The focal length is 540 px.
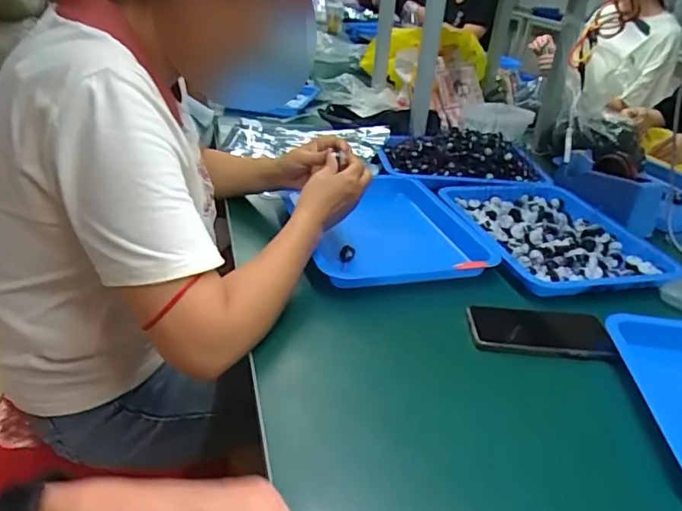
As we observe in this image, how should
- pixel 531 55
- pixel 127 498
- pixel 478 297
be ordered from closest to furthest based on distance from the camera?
pixel 127 498 < pixel 478 297 < pixel 531 55

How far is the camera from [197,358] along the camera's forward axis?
52.1cm

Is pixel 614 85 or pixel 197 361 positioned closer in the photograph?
pixel 197 361

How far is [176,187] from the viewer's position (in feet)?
1.652

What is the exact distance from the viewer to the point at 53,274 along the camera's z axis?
568 millimetres

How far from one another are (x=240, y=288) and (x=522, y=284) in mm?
383

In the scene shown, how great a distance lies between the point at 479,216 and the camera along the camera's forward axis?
895 mm

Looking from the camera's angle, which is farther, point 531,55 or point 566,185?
point 531,55

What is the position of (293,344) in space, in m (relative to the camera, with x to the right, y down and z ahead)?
(-0.051, 0.097, 0.587)

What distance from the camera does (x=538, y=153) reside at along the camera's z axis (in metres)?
1.246

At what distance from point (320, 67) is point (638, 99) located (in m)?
1.063

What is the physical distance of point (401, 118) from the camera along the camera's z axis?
1258 mm

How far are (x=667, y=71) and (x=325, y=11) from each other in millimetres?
1465

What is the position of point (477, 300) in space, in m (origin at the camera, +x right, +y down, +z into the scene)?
(0.176, 0.059, 0.692)

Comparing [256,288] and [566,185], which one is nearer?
[256,288]

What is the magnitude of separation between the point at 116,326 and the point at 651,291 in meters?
0.691

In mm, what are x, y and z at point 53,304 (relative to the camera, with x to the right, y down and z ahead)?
(-310, 53, 588)

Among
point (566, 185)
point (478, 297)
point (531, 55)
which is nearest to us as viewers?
point (478, 297)

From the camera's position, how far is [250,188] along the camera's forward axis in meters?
0.860

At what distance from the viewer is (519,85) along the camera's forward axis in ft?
5.381

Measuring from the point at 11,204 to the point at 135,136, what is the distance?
16.4cm

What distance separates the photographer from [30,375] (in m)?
0.637

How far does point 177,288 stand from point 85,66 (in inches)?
8.16
